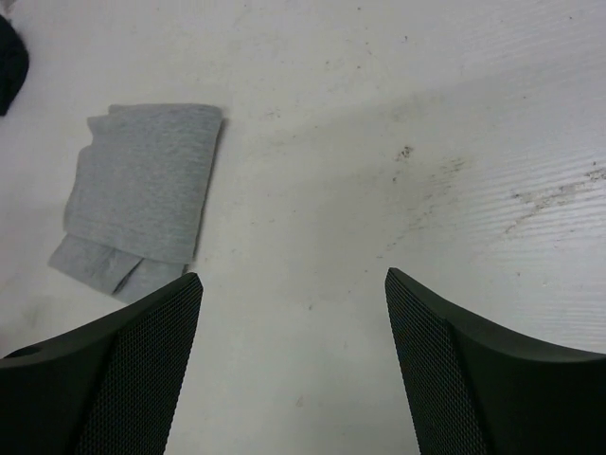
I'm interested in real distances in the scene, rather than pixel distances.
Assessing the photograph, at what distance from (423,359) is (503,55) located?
192 mm

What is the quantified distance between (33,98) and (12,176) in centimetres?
11.8

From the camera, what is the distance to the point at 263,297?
0.880 ft

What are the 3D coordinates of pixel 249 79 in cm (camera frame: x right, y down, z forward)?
(-4.6, -12.8, 31.3)

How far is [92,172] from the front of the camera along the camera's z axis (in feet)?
1.27

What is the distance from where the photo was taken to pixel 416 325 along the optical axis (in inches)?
4.36

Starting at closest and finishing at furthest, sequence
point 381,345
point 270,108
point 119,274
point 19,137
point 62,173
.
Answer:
point 381,345
point 270,108
point 119,274
point 62,173
point 19,137

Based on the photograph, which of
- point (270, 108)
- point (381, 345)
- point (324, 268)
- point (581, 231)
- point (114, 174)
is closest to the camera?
point (581, 231)

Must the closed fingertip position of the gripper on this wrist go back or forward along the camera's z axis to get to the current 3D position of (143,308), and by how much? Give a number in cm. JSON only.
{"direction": "back", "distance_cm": 4.3}

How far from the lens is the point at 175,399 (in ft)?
0.39

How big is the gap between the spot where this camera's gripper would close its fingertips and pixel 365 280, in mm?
94

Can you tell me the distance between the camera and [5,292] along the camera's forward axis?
47.2cm

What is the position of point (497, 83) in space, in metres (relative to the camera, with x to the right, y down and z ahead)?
(0.110, -0.084, 0.211)

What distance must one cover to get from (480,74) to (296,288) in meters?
0.17

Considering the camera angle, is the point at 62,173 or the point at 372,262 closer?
the point at 372,262

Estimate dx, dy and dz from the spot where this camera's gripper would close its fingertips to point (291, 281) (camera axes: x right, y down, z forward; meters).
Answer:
(-0.004, 0.015, 0.110)

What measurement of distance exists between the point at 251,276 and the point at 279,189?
0.07 metres

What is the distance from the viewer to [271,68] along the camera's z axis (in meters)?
0.30

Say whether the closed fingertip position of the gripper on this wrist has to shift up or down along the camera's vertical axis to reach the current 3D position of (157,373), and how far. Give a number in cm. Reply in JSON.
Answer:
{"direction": "down", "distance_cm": 2.2}

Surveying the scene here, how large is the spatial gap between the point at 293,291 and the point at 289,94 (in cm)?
15.0

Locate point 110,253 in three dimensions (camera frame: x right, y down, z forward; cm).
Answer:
(-18.2, 2.1, 34.7)

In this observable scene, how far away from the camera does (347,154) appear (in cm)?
25.2

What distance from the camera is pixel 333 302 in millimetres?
240

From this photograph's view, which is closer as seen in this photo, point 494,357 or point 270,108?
point 494,357

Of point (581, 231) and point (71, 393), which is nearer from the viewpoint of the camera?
point (71, 393)

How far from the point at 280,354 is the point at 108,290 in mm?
183

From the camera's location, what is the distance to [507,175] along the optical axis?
0.20m
